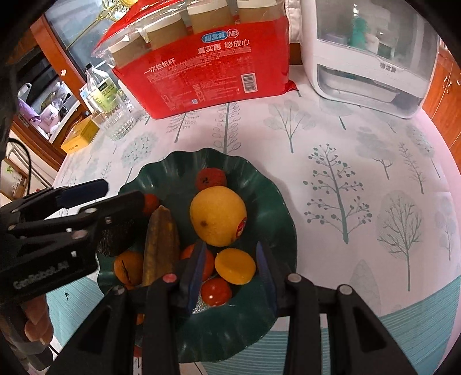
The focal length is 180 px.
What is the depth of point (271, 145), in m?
0.22
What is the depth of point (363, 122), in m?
0.21
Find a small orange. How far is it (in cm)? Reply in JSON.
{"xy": [235, 266], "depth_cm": 14.0}
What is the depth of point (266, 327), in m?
0.11
